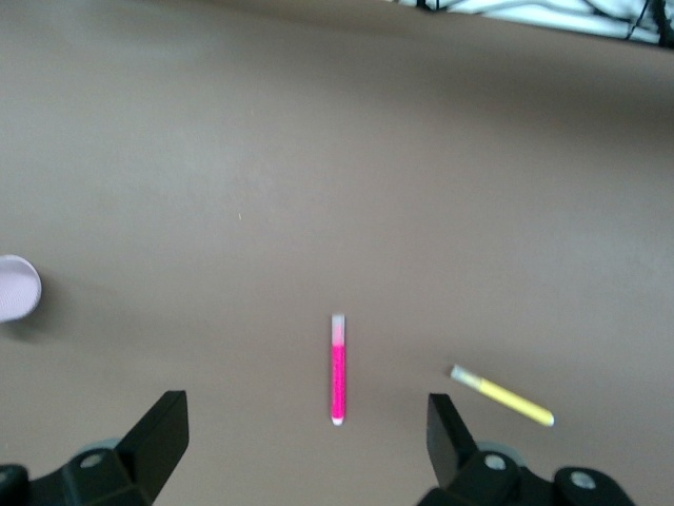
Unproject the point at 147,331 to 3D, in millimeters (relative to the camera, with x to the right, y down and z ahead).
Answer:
(-246, 98, 520)

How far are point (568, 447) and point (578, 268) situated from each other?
0.217 m

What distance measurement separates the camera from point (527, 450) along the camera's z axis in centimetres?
49.2

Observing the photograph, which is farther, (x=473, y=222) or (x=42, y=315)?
(x=42, y=315)

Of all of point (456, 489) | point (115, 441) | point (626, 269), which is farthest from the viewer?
point (115, 441)

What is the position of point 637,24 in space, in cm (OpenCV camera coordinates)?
(35.1, -27.1, 47.7)

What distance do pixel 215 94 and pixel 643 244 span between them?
0.554 meters

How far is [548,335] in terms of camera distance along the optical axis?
1.604 ft

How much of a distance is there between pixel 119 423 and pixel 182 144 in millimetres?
368

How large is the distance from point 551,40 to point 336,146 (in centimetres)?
28.7

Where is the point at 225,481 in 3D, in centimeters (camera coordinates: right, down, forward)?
(-14.5, 28.9, 51.6)

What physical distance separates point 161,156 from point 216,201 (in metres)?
0.092

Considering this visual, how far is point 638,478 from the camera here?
485 mm

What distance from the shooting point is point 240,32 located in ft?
1.669

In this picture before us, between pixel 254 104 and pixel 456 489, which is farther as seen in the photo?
pixel 254 104

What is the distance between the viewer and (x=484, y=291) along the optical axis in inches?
19.41

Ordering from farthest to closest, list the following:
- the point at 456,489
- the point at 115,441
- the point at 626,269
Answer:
the point at 115,441, the point at 626,269, the point at 456,489

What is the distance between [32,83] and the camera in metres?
0.526

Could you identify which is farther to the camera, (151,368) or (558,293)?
(151,368)

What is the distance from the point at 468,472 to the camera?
4.02 inches

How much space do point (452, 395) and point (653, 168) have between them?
0.363 metres

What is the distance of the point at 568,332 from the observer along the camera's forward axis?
48.7 centimetres

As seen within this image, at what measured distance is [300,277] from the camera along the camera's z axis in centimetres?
50.6
